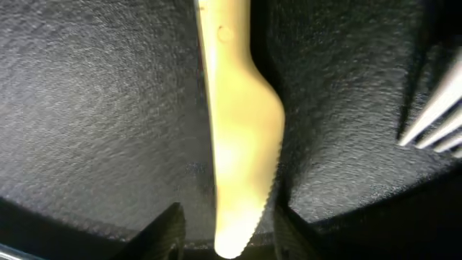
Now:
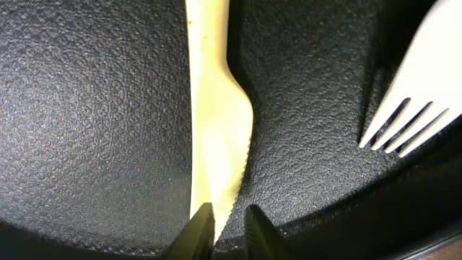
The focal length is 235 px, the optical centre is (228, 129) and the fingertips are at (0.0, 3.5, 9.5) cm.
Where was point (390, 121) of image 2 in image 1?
[447, 114]
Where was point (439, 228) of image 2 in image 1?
out of view
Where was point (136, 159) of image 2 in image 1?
[140, 156]
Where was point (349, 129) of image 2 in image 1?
[386, 123]
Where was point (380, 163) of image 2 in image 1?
[427, 163]
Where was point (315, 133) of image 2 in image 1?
[342, 129]
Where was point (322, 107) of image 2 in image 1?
[351, 98]
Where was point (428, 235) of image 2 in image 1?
out of view
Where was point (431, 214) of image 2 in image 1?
out of view
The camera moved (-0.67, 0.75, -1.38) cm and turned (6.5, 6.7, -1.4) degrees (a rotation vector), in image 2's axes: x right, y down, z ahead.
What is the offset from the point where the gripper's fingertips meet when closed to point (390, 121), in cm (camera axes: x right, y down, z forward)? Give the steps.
Same point in image 1: (447, 114)
Lens distortion: small
Without the rotation = (447, 114) rotated by (-6.5, -6.7, 1.4) degrees = (401, 145)
Disparity in y = 145 - 121 = 24 px
Pixels from centre = 145 - 129 = 16 px
Depth = (focal length * move down - pixels from centre * move ahead) / disparity = (235 * 0.75 - 16 * (-1.38)) / 24 = (176.25 - (-22.08)) / 24 = 198.33 / 24 = 8.3 cm
Right of the camera = (x - centre x) * depth / focal length = (390 - 228) * 8.3 / 235 = 5.7 cm
Down from the camera = (y - centre y) * depth / focal length = (121 - 129) * 8.3 / 235 = -0.3 cm
Offset = (right, down, depth) - fingertips = (5.7, -0.3, 8.3) - (0.0, 3.5, 9.5) = (5.7, -3.8, -1.2) cm
Between the fingers? no
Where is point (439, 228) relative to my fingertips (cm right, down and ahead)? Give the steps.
Same point in image 1: out of view, so can't triangulate
Depth by eye ~ 8.8 cm
Right of the camera = (x - centre x) * depth / focal length = (439 - 228) * 8.8 / 235 = 7.9 cm
Down from the camera = (y - centre y) * depth / focal length = (228 - 129) * 8.8 / 235 = 3.7 cm
Offset = (right, down, depth) - fingertips = (7.9, 3.7, 8.8) - (0.0, 3.5, 9.5) = (7.9, 0.2, -0.7) cm
Between the fingers? no
